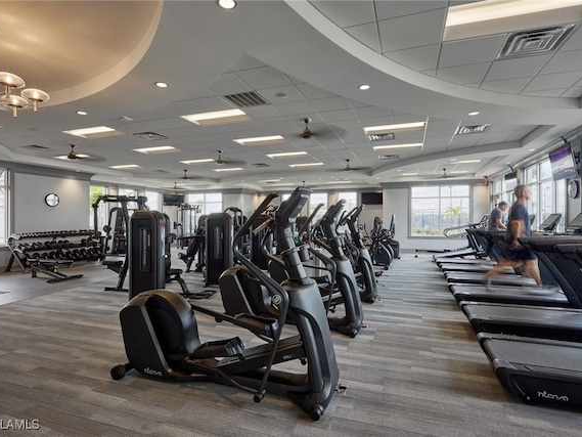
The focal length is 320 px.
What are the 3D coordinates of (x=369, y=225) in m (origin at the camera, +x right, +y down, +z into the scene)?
(3.70, 0.34, 14.98)

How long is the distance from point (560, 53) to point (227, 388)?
459 centimetres

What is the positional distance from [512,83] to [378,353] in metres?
3.84

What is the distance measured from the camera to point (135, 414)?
209 centimetres

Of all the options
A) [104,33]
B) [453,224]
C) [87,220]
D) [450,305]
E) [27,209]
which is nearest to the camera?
[104,33]

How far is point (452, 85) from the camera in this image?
4.21 m

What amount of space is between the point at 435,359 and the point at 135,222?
4.14 m

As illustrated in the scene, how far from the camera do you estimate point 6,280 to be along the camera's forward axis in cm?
704

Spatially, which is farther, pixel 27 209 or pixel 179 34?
pixel 27 209

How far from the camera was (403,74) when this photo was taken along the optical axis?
375 centimetres

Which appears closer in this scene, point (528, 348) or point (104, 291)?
point (528, 348)

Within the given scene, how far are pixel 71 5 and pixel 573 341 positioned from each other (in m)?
5.38

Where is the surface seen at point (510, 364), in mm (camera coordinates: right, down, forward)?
(1500, 997, 2159)

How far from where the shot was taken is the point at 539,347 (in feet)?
7.96

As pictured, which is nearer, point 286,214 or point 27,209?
point 286,214

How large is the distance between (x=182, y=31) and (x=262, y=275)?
2.21 m

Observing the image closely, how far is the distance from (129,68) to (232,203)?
12.4 metres

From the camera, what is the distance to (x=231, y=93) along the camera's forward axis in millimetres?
4500

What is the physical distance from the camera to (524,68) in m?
3.70

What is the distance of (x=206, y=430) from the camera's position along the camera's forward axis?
6.32 ft

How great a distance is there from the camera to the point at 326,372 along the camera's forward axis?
2117mm

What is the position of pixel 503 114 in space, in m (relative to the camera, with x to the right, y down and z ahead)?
(3.28, -1.61, 4.88)

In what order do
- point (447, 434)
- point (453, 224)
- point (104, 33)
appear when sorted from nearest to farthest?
1. point (447, 434)
2. point (104, 33)
3. point (453, 224)
